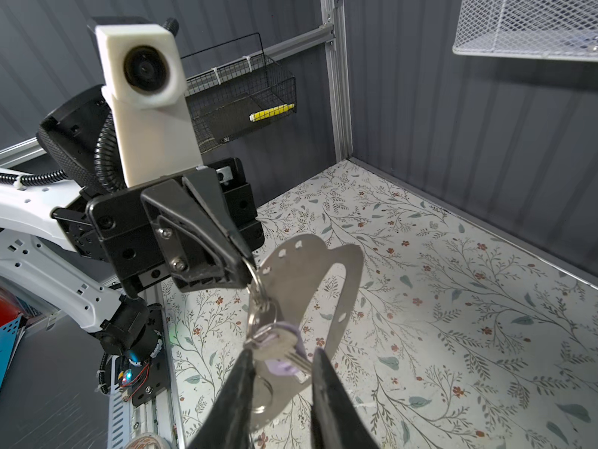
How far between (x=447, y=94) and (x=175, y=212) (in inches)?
25.06

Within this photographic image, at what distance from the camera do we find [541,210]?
517 mm

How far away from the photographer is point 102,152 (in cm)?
15.6

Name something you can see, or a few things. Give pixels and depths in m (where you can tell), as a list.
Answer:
- dangling lilac key (283, 368): 0.108 m
- key ring (259, 293)

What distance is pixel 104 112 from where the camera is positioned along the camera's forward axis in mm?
180

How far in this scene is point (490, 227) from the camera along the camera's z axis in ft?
1.933

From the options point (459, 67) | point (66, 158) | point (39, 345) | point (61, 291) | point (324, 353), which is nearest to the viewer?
point (324, 353)

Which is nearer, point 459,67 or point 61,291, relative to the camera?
point 61,291

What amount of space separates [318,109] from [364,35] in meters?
0.228

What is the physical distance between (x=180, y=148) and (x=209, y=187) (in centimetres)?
4.3

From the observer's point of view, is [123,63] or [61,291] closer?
[123,63]

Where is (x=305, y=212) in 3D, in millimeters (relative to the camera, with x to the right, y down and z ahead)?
(16, -35, 755)

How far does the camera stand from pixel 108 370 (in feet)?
1.696

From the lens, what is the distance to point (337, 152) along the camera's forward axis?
3.140 ft

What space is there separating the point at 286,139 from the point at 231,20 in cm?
33.0

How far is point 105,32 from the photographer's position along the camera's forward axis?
10.8 cm

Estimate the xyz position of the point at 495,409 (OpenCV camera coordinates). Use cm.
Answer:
(27.3, 24.1, 37.2)

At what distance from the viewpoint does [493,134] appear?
52.4 centimetres
